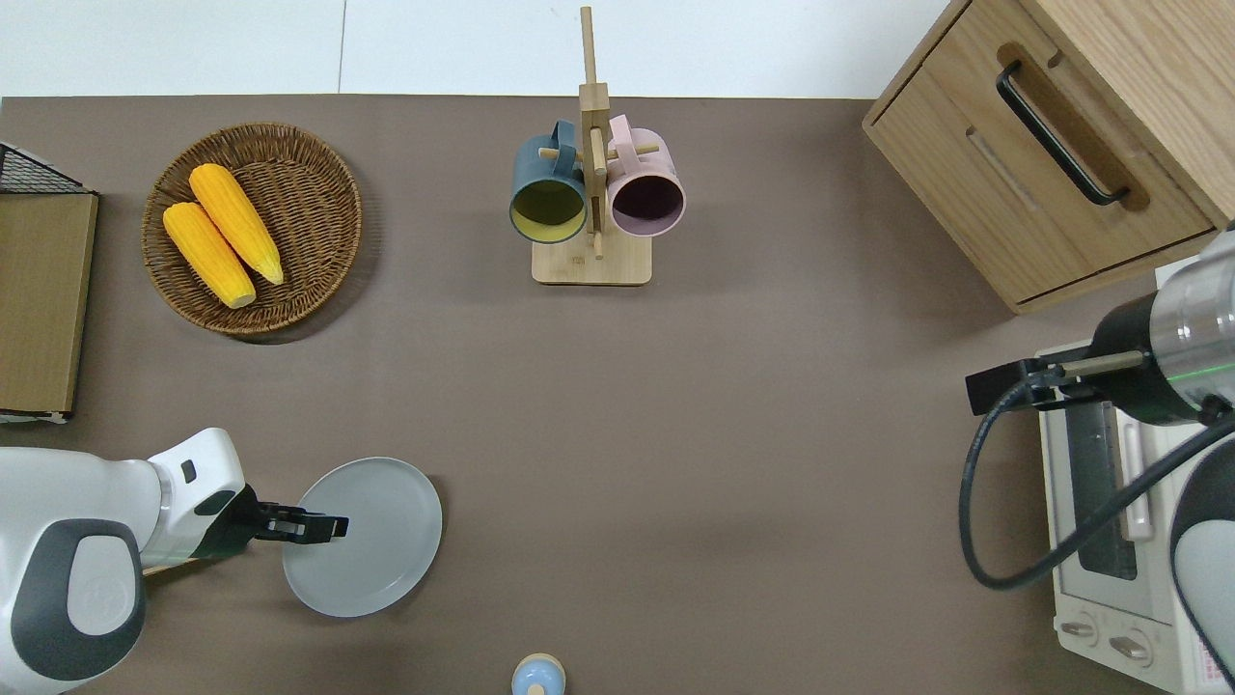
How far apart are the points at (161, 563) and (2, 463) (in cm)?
15.4
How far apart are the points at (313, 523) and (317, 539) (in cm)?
2.0
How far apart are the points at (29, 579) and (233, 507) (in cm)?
17.5
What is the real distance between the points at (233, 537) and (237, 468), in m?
0.085
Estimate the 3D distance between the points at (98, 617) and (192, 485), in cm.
12.3
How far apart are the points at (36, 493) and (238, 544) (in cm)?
18.5
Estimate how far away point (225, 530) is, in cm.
61.1
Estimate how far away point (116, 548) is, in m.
0.494
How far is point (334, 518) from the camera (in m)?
0.698
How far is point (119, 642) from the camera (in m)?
0.475
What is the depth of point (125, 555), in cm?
49.5
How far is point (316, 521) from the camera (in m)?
0.670
